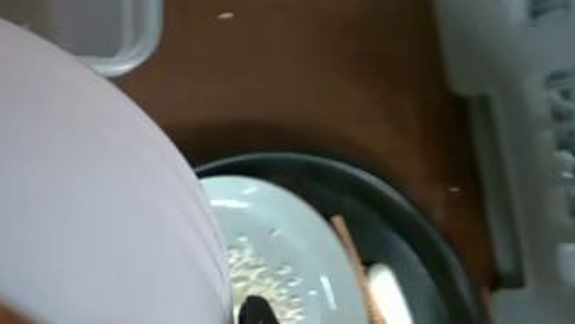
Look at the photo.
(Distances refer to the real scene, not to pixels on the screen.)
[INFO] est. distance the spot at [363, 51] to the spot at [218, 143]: 14.0 cm
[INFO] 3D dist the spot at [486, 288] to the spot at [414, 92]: 15.6 cm
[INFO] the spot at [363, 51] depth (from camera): 41.2 cm
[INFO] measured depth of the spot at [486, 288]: 45.8 cm
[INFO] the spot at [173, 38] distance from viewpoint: 31.9 cm
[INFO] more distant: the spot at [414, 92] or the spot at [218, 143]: the spot at [414, 92]
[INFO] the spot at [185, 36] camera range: 32.4 cm
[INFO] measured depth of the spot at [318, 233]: 35.0 cm
